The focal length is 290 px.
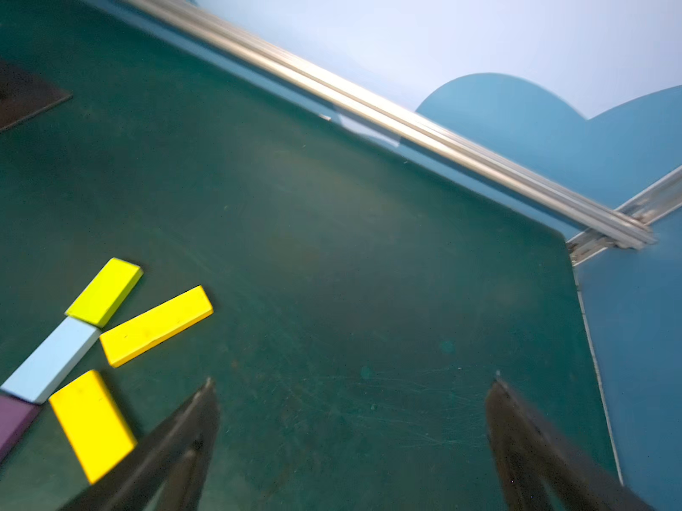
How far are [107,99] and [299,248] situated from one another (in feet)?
1.238

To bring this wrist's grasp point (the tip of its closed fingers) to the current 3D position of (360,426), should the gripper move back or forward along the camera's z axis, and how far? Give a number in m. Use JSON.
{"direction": "forward", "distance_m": 0.211}

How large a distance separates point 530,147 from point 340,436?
0.516 m

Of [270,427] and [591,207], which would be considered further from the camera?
[591,207]

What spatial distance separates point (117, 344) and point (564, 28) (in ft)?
2.078

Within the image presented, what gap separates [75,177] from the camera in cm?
36.4

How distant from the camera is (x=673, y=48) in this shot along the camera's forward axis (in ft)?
1.156

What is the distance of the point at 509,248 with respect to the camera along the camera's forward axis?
0.516 metres

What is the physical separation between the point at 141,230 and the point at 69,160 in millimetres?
143

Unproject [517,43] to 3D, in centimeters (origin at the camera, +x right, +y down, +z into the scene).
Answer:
(24.8, -27.9, 38.9)

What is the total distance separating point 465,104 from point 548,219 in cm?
29.3

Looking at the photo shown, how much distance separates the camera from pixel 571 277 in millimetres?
523

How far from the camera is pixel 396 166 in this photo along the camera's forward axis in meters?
0.550

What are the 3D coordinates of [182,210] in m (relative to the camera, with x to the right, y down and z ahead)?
(-0.209, -0.056, 0.381)

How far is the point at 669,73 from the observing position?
0.370m

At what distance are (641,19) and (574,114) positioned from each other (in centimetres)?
11.6

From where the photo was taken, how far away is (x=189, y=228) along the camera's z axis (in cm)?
37.1

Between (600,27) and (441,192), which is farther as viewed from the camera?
(441,192)

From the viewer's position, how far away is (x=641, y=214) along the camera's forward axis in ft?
1.632

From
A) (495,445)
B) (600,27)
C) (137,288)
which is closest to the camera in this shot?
(495,445)

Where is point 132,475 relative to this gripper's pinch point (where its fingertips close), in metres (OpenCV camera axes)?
(-0.046, -0.004, -0.034)

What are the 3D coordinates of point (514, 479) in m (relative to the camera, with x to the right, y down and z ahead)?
(0.050, 0.061, 0.084)

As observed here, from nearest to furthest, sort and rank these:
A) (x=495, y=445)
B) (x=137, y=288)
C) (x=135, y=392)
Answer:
(x=495, y=445) < (x=135, y=392) < (x=137, y=288)

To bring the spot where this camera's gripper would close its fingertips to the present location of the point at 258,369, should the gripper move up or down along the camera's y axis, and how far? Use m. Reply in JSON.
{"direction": "down", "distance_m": 0.065}

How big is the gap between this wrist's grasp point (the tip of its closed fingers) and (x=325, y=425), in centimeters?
23.4

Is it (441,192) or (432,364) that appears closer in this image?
(432,364)

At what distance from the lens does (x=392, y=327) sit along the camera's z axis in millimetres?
377
